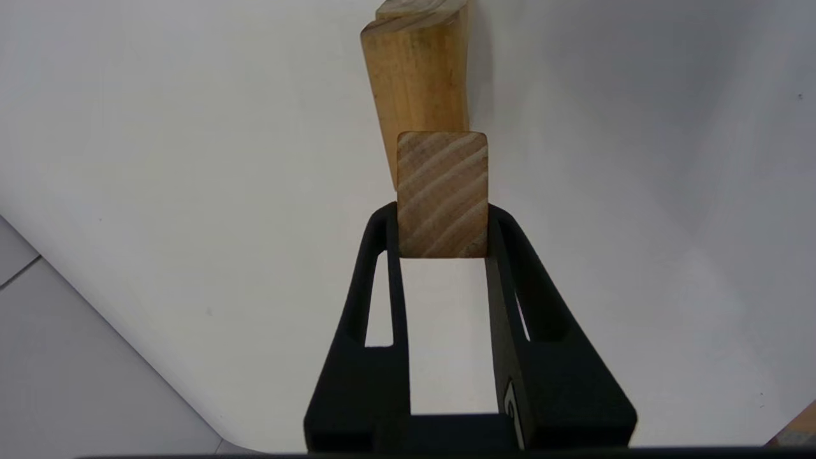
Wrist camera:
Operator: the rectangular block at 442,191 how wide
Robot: Approx. 2.4 cm.
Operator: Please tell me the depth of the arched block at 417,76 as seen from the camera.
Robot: Approx. 12.5 cm.
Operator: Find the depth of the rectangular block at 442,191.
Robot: Approx. 11.0 cm.
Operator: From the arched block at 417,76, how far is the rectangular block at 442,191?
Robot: Approx. 4.0 cm.
